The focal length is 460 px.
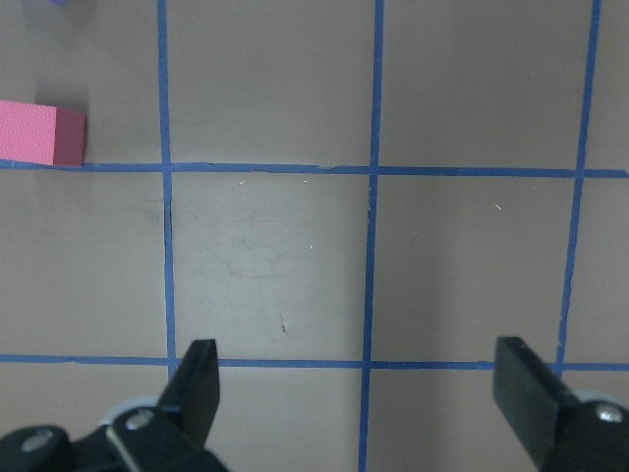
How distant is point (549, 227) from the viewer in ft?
1.786

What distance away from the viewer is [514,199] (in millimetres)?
539

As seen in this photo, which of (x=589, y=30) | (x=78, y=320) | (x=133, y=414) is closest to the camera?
(x=133, y=414)

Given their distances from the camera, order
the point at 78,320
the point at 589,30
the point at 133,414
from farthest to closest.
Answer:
the point at 78,320 > the point at 589,30 > the point at 133,414

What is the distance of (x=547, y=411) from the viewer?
0.358 ft

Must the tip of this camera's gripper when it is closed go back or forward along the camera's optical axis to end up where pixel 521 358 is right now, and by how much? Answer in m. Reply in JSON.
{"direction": "back", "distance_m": 0.033}

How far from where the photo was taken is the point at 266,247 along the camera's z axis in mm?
546

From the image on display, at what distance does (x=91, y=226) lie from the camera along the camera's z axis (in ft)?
1.772

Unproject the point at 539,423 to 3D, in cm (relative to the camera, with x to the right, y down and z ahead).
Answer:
(5.4, 4.7, 11.4)

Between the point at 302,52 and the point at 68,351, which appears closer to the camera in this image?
the point at 302,52

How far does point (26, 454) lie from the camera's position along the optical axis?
88 millimetres

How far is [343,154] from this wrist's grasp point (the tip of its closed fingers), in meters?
0.393

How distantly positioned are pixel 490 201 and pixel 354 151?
0.560ft

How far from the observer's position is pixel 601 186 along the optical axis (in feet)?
1.764

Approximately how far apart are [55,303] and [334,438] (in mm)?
382

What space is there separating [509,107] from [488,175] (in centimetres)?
7.9

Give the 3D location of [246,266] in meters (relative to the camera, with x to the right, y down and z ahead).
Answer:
(-0.091, 0.039, 0.549)

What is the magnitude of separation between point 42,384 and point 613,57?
781 mm

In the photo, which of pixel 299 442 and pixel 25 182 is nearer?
pixel 25 182

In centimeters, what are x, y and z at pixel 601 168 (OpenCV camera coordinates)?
(32.5, -7.7, 53.4)

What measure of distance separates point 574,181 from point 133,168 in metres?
0.513

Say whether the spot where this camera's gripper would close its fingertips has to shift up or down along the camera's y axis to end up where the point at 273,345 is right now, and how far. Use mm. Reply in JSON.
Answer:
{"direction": "down", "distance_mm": 98}

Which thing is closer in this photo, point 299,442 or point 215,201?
point 215,201

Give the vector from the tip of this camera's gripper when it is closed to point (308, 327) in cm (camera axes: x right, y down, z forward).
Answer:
(-2.9, 7.5, 40.2)

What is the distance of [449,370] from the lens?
571mm

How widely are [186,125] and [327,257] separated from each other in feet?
0.730

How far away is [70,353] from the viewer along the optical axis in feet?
1.850
